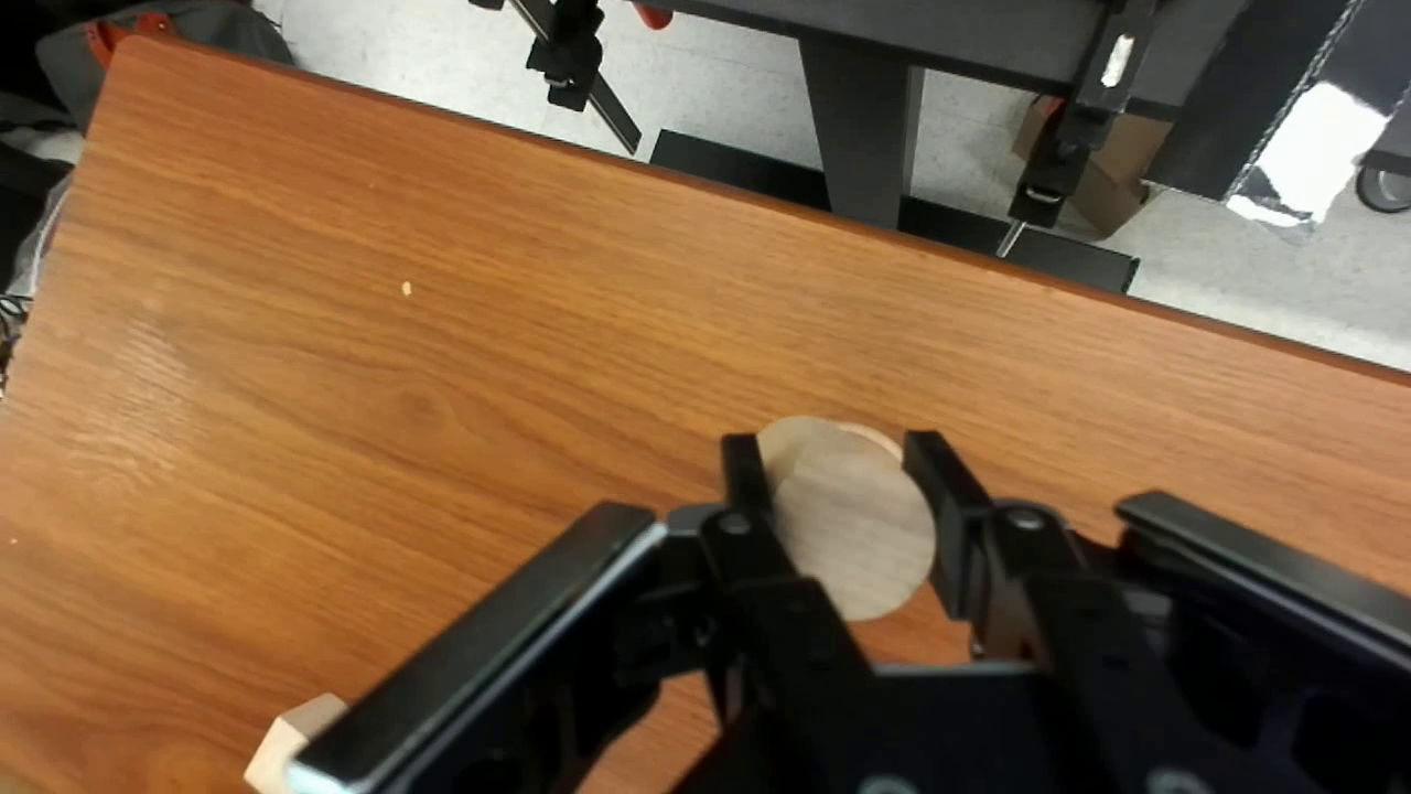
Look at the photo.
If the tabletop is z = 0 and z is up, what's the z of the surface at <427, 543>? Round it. Its height is 0.00 m.
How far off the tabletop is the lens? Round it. It's 0.30 m up.
